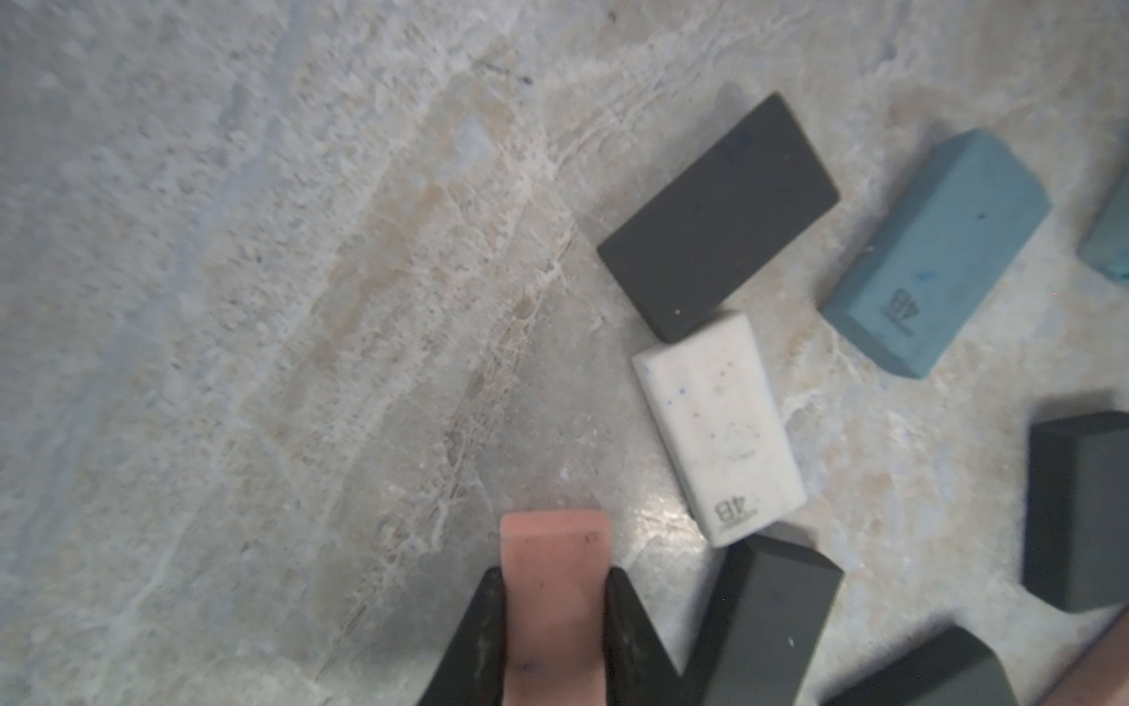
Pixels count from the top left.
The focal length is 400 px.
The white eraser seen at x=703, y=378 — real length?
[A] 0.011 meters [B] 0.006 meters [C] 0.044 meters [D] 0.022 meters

C

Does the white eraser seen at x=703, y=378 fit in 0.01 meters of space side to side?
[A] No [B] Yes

A

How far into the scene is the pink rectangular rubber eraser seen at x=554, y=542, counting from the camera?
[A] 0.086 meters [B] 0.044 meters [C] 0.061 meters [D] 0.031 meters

A

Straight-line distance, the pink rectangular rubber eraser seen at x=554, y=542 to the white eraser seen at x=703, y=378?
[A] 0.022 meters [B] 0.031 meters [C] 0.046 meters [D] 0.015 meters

C

